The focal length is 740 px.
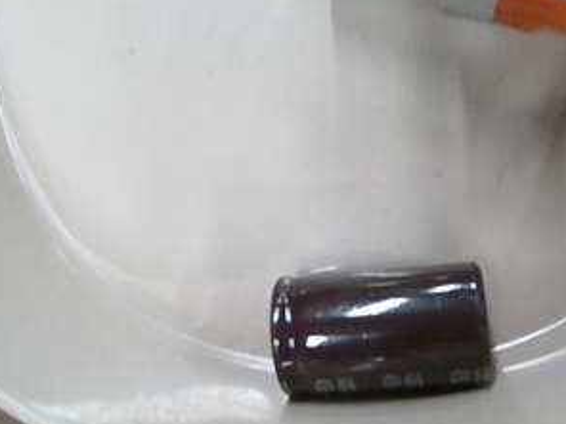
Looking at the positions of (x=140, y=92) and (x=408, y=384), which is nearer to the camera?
(x=408, y=384)

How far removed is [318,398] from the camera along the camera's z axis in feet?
0.581

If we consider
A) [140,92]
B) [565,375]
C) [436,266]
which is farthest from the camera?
[140,92]

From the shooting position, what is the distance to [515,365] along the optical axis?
0.176m

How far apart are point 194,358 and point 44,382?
41mm

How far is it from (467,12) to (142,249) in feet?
0.334

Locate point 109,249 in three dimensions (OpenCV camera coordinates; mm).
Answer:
(-44, 10, 198)

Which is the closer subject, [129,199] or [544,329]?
[544,329]

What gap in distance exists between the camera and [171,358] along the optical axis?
0.183 metres

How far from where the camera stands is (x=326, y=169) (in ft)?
0.637

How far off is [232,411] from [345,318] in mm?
35

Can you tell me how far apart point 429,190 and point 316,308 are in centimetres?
4.2

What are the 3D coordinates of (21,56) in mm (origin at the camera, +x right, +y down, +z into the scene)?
(-68, -40, 208)

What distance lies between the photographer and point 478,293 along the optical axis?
0.572 feet

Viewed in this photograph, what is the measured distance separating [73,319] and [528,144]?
121 mm

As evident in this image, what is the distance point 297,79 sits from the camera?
0.198 meters

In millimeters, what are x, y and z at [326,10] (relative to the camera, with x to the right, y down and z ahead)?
(12, -52, 198)

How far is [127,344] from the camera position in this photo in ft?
0.595

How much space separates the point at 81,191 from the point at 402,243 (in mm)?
85

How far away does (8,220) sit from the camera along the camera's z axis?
0.192 metres

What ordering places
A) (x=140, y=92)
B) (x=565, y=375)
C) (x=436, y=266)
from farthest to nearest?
(x=140, y=92) > (x=436, y=266) > (x=565, y=375)

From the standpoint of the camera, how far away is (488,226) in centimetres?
18.6
